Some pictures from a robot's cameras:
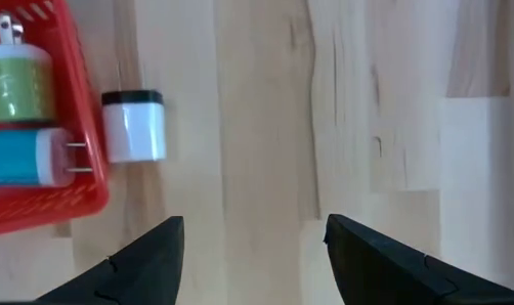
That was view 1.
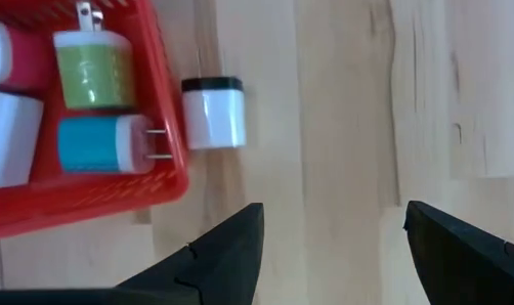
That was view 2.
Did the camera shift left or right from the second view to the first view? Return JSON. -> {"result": "right"}
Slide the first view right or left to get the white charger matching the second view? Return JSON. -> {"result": "right"}
